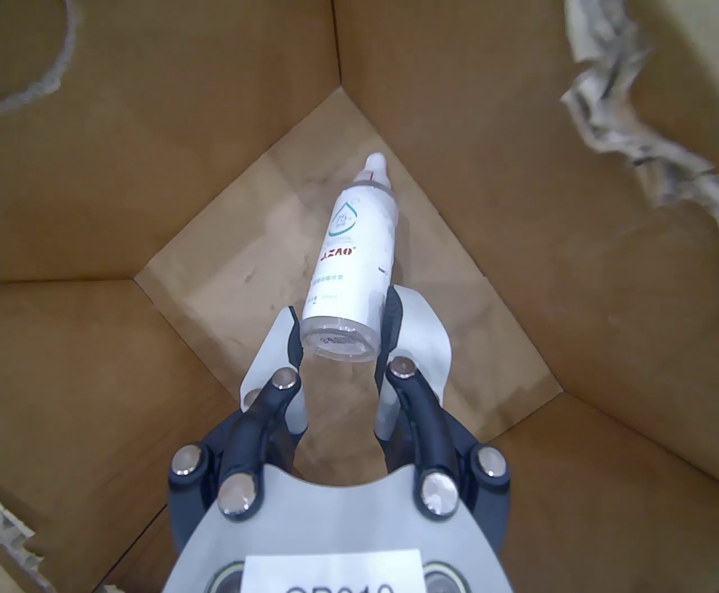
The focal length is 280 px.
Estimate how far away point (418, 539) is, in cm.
5.1
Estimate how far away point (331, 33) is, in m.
0.13
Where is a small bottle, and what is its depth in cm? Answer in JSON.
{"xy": [353, 270], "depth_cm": 11.5}
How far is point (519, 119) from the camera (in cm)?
7.8
